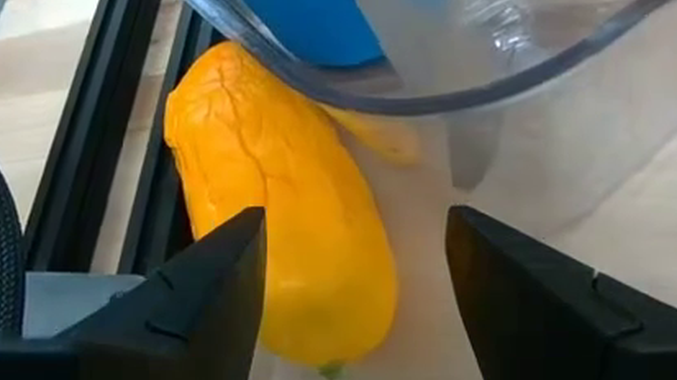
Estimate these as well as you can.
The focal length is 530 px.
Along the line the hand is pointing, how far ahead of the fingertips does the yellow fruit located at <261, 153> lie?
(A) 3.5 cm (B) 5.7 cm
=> (A) 3.5 cm
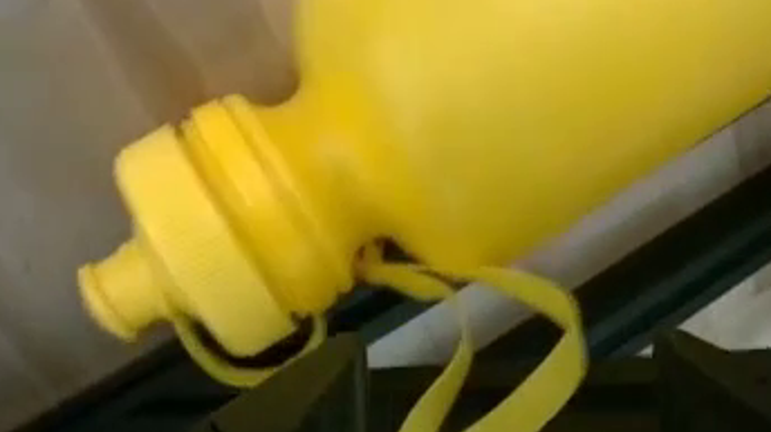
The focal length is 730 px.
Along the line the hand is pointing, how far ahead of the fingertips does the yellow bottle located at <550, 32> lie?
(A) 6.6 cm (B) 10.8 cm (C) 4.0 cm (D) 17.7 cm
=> (C) 4.0 cm
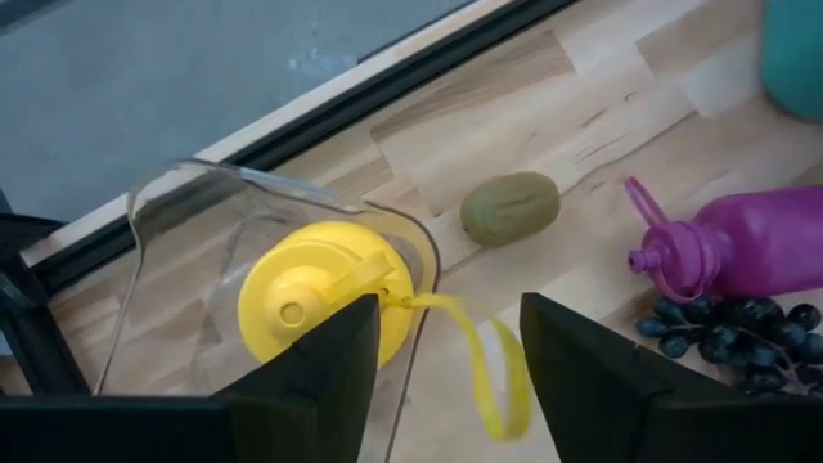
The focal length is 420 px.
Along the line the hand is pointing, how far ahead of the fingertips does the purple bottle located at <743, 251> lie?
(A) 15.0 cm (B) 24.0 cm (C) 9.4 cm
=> (A) 15.0 cm
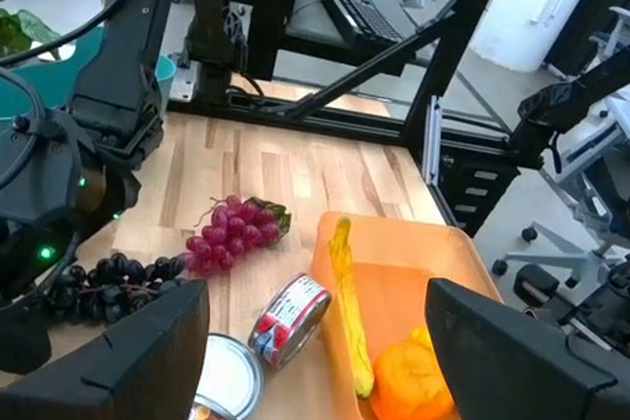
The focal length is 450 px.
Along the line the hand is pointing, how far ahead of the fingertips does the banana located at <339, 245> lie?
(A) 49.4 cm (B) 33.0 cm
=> (B) 33.0 cm
